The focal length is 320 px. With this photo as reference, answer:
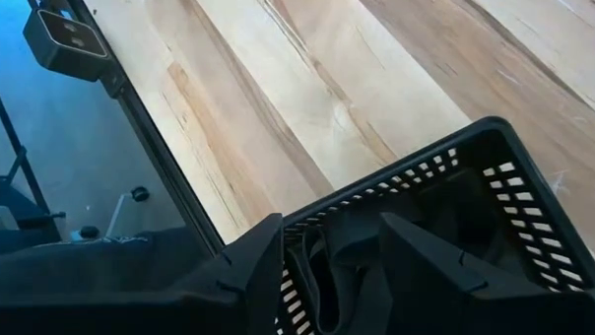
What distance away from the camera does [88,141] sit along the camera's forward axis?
1622 mm

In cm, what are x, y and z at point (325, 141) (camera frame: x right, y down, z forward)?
(1.9, -1.7, 21.2)

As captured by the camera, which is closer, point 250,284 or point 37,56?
point 250,284

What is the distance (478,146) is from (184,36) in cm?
23.7

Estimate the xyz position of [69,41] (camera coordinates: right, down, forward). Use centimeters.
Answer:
(-18.6, -10.3, 26.4)

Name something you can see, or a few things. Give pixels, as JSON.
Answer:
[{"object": "black mesh tray", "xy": [497, 130]}]

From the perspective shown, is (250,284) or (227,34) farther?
(227,34)

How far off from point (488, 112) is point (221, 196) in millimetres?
187

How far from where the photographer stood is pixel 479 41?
0.573 feet

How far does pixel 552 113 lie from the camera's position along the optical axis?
0.160 m

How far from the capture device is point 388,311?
16.0 centimetres

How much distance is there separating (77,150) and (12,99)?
27.78 inches

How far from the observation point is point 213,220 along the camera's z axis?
0.250m

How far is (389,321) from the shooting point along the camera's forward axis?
159mm

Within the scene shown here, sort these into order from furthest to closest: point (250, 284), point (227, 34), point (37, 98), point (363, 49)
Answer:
point (37, 98) > point (227, 34) > point (363, 49) > point (250, 284)

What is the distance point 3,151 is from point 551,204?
8.647ft

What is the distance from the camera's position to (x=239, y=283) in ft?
0.201

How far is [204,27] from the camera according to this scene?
10.15 inches
